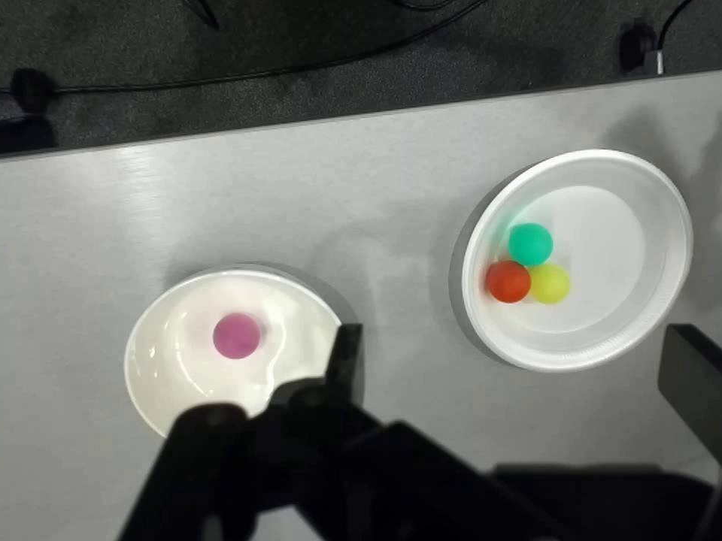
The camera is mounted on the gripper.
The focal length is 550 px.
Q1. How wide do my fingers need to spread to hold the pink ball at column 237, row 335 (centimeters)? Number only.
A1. 4.0

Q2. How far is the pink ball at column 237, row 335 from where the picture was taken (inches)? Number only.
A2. 18.5

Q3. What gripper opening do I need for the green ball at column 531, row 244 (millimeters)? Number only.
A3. 40

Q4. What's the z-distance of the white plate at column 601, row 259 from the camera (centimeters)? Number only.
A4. 54.0

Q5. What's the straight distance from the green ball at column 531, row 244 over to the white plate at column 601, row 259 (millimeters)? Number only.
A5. 92

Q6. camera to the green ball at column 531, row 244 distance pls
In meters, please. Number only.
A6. 0.494

